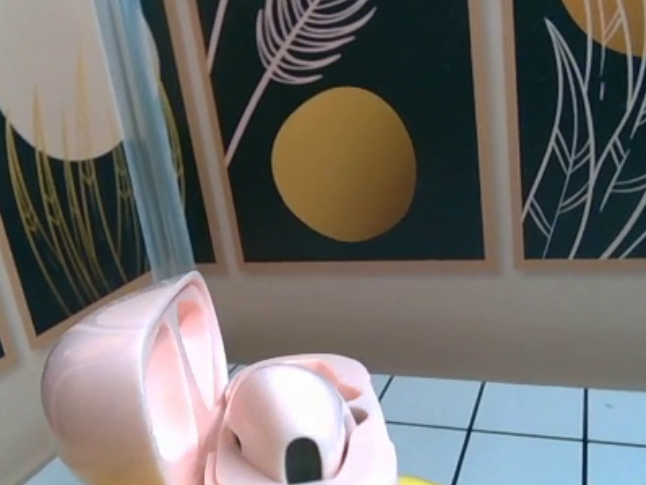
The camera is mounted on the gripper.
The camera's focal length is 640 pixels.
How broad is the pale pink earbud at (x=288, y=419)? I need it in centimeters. 1.3 cm.
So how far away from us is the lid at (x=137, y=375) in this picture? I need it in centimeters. 6.6 cm.
